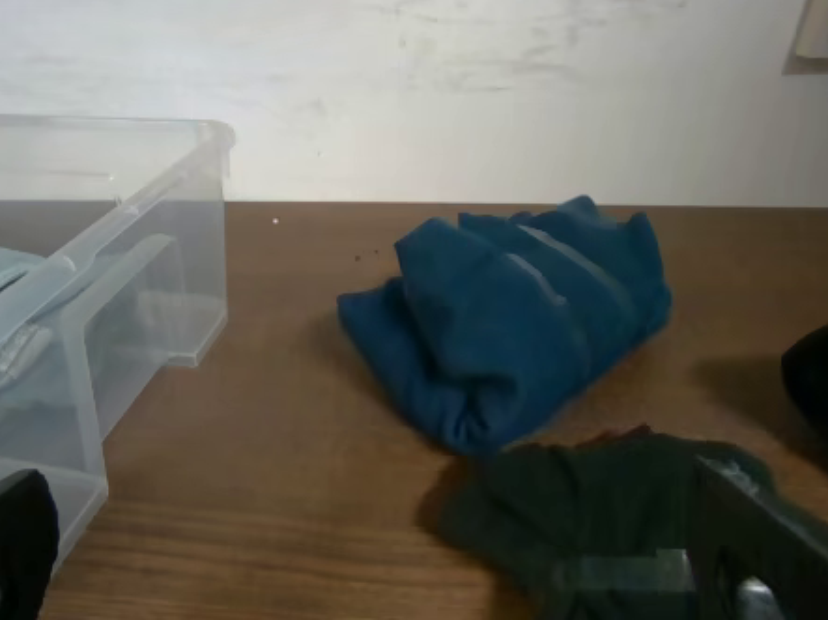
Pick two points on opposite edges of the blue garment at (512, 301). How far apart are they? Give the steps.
Actual size ≈ 11.0 cm
Edge pixels: (458, 224), (578, 393)
Size in the image = √((578 − 458)² + (393 − 224)²) = 207 px
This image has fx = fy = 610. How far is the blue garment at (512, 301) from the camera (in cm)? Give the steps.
Distance from the camera = focal length × actual size ÷ size in the image = 610 × 11.0 ÷ 207 = 32.4 cm
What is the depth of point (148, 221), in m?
0.315
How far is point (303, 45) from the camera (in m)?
0.552
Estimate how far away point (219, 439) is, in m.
0.336
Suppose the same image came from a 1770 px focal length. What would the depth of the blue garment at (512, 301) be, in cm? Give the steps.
Distance from the camera = focal length × actual size ÷ size in the image = 1770 × 11.0 ÷ 207 = 94.1 cm
